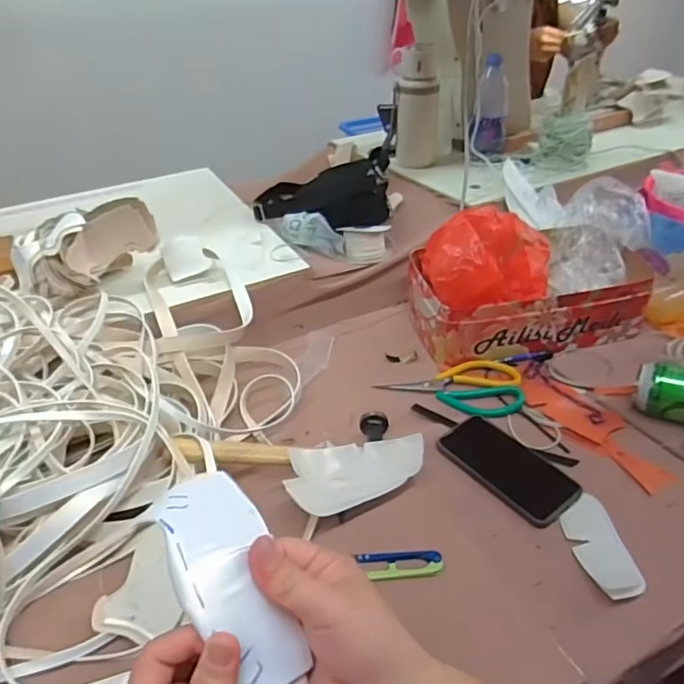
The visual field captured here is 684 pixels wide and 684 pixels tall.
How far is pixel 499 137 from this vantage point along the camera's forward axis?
116.0 centimetres

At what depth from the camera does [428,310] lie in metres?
0.803

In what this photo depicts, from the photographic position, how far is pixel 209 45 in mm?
2088

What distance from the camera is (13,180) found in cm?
197.8

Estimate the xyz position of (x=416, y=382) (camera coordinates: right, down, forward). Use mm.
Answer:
(99, 55, 770)

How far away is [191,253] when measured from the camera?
85.6 centimetres

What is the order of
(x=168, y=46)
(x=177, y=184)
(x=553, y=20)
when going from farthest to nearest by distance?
(x=168, y=46)
(x=553, y=20)
(x=177, y=184)

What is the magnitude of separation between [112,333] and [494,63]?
86.6 centimetres

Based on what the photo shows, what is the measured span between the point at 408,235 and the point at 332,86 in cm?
160.8

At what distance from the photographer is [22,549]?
1.705 feet

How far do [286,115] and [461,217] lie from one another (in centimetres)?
175.8

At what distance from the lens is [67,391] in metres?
0.662

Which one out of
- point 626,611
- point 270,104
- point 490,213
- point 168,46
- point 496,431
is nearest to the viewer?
point 626,611

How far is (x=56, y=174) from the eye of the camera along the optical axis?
2041mm

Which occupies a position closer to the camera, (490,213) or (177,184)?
(490,213)

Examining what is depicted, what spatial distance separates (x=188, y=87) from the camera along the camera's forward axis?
2130 millimetres

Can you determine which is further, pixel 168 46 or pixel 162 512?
pixel 168 46

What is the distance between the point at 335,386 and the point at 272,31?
185.9 centimetres

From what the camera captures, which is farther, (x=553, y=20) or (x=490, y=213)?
(x=553, y=20)

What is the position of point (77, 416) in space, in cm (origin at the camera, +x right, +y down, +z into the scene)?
(-28.9, 8.1, 63.0)

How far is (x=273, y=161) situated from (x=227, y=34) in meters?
0.481

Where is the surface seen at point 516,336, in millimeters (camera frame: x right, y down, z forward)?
(237, -8, 783)

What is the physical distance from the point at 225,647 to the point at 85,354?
1.688 feet
